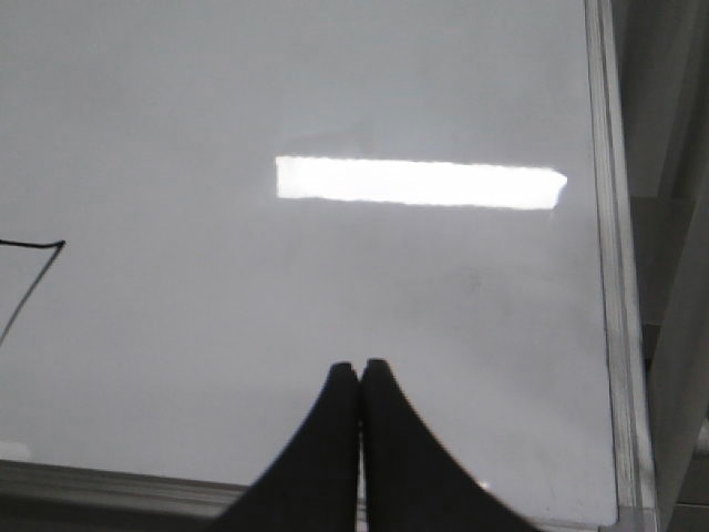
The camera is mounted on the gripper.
1. Tell me how far into the scene the spot at [398, 142] sits, measured from the camera. [inches] Return JSON.
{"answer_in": 14.5}
2. Would the spot at [116, 381] be farther from the viewpoint than the spot at [494, 123]? Return JSON.
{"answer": false}
3. Is the camera closer to the spot at [222, 205] than to the spot at [522, 467]? Return JSON.
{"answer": false}
4. Not the pixel distance, the real one: how far is the spot at [494, 123] from the spot at [222, 205]? [inches] Return JSON.
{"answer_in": 7.5}
5. What depth would a depth sensor at the camera report for the spot at [126, 416]? [inches] Return JSON.
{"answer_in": 12.2}
